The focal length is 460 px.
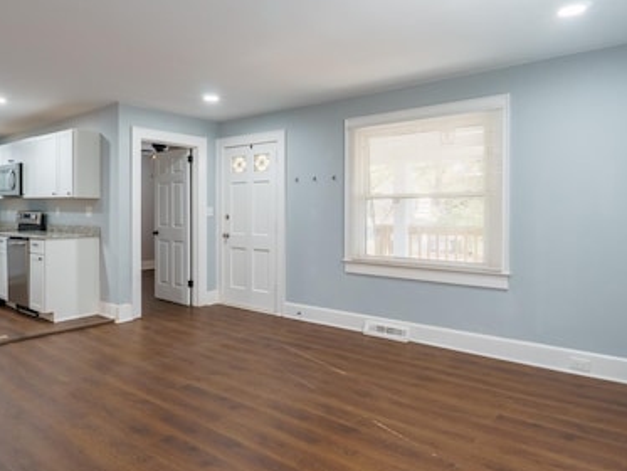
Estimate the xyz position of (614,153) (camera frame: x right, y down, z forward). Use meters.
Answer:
(2.24, -0.62, 3.64)

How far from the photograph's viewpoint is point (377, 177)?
16.1ft

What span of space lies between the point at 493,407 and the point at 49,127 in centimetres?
640

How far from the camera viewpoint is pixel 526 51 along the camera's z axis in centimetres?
370

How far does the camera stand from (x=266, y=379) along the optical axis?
355 cm

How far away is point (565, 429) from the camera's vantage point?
285 cm

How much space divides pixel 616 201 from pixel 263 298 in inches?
150

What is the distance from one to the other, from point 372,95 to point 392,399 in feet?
10.1

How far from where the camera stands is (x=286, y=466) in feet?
7.70

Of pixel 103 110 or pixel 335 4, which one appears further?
pixel 103 110

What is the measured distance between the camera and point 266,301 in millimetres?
5848

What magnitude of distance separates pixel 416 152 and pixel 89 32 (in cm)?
304

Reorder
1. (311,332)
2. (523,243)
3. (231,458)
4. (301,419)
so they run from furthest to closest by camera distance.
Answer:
(311,332) → (523,243) → (301,419) → (231,458)

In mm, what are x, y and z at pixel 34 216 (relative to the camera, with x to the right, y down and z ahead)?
(-3989, -278, 6331)

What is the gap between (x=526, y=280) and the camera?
403 cm

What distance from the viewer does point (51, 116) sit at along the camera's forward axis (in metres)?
5.91

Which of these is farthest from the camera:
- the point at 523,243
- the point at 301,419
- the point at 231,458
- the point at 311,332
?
the point at 311,332

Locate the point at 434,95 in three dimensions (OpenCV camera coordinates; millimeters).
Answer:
(1133, -1337, 4462)

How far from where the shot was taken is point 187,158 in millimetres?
6198

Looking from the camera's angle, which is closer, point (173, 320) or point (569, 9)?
point (569, 9)

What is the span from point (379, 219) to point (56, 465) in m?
3.55

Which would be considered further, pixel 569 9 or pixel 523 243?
pixel 523 243

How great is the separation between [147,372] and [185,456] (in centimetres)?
139
